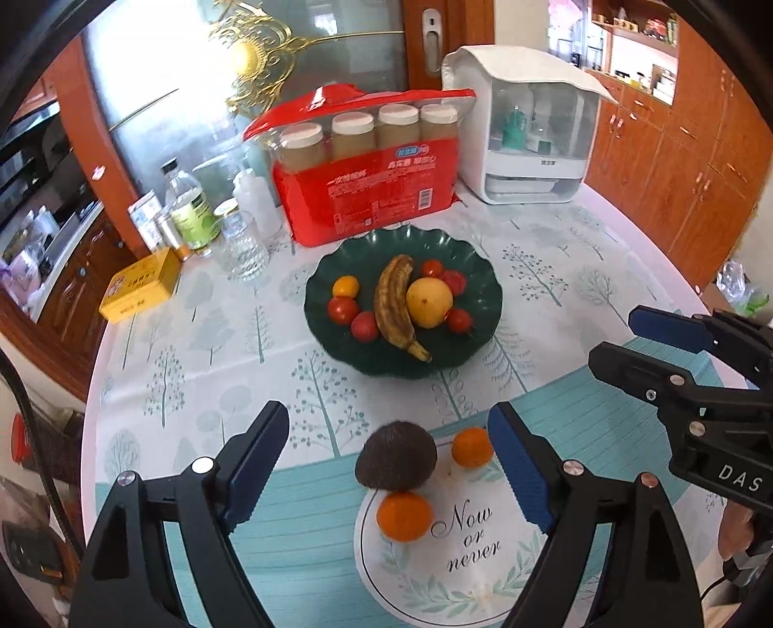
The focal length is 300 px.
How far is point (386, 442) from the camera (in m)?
0.221
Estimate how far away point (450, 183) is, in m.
0.445
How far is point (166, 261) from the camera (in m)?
0.429
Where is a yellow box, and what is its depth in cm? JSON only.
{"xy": [140, 286], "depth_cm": 38.8}
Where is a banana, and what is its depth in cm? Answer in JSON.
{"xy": [390, 310], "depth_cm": 30.8}
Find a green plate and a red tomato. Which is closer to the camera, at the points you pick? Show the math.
Green plate: at (363, 258), depth ≈ 41.1 cm
Red tomato: at (342, 308), depth ≈ 33.6 cm
Depths: 33.6 < 41.1
Closer: red tomato
